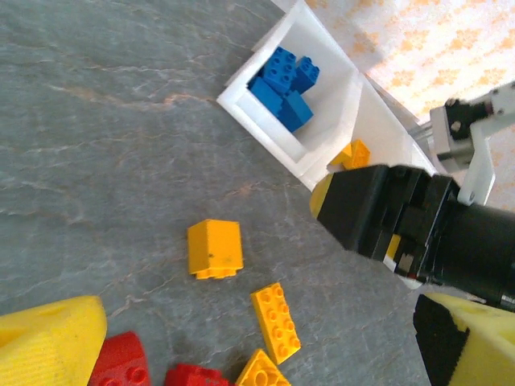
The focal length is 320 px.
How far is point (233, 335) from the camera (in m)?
0.265
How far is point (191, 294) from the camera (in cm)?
25.3
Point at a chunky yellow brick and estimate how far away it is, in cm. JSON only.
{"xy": [213, 248], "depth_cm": 24.2}
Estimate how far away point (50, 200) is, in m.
0.210
